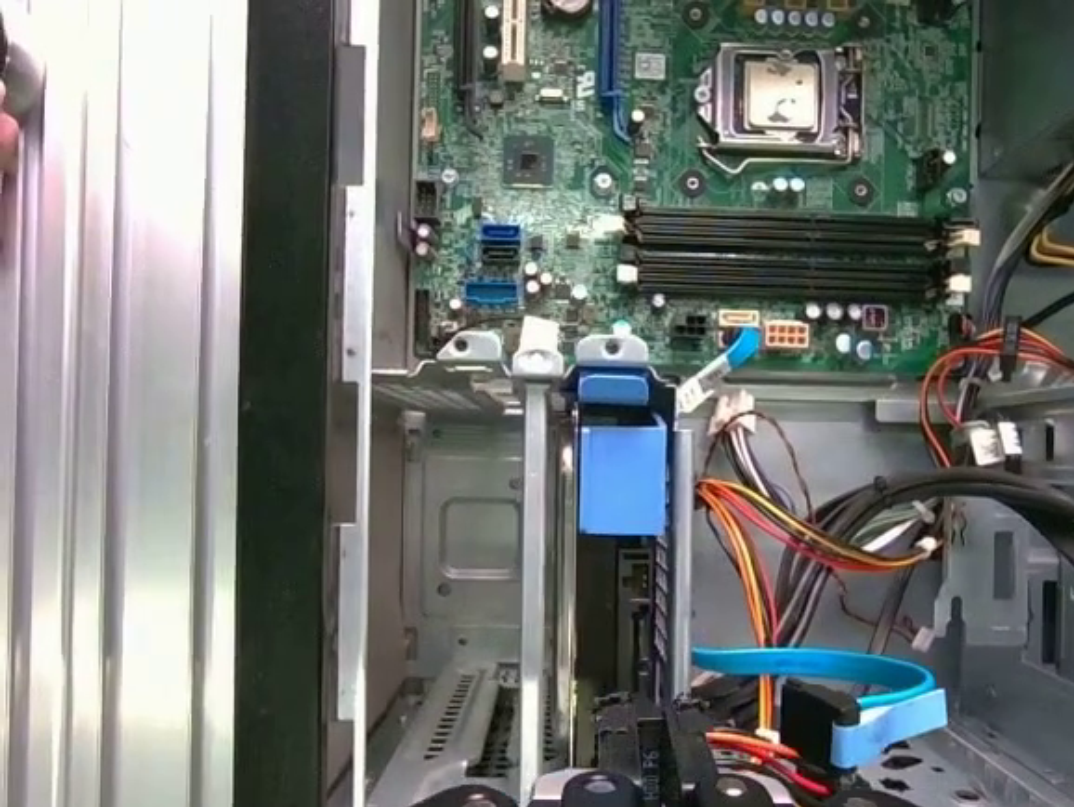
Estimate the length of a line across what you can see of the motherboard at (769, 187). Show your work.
Physical span ≈ 24.7 cm
Edge pixels: (415, 187), (969, 187)
Span in pixels = 969 - 415 = 554 px
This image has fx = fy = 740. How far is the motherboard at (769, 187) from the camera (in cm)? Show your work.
Depth = focal length × physical span / span in pixels = 740 × 24.7 / 554 = 33.0 cm
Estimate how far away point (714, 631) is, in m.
0.333
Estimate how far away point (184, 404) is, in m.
0.333
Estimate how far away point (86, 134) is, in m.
0.330
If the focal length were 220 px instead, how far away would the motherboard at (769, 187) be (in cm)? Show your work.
Depth = focal length × physical span / span in pixels = 220 × 24.7 / 554 = 9.8 cm
